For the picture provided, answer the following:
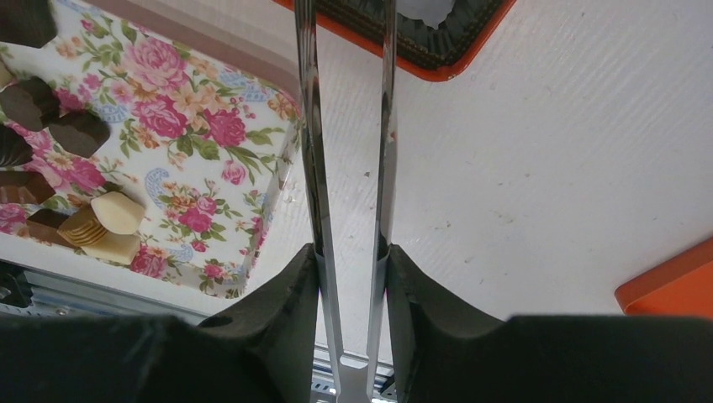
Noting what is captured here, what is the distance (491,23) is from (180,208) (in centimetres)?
23.9

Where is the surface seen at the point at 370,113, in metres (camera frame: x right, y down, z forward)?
(0.008, -0.053, 0.210)

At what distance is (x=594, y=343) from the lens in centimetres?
3.2

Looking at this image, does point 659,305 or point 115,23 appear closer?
point 115,23

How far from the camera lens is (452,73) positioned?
0.433 feet

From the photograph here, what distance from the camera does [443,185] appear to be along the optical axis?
23.9 cm

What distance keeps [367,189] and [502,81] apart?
0.104 meters

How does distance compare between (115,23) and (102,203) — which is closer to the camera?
(115,23)

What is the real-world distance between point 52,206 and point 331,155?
230mm

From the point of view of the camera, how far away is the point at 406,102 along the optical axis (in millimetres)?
203

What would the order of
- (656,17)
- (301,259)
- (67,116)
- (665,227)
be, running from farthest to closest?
(665,227) > (67,116) > (656,17) > (301,259)

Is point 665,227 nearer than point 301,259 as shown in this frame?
No

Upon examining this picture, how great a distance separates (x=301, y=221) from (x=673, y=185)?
9.61 inches

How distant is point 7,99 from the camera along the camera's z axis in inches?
7.96

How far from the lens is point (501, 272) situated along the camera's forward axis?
290 mm

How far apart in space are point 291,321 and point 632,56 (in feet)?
0.675

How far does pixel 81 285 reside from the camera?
36.6 centimetres

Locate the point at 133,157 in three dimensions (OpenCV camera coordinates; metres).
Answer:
(-0.150, -0.032, 0.241)

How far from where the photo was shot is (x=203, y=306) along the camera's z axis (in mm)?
364

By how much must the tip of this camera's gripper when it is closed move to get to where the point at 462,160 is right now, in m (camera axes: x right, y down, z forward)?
(0.067, -0.045, 0.076)

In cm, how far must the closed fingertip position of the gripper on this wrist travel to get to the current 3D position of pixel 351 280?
17.1

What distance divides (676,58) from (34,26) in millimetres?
313

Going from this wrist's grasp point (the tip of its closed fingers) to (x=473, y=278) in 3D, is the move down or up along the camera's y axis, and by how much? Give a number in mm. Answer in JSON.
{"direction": "down", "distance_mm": 43}

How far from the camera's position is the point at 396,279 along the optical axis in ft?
0.338

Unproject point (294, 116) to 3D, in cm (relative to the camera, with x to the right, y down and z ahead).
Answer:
(-3.6, -5.1, 21.0)

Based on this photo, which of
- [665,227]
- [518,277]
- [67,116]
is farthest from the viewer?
[518,277]

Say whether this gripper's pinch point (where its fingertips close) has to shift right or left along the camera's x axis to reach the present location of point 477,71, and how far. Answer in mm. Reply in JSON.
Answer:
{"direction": "right", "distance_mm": 64}
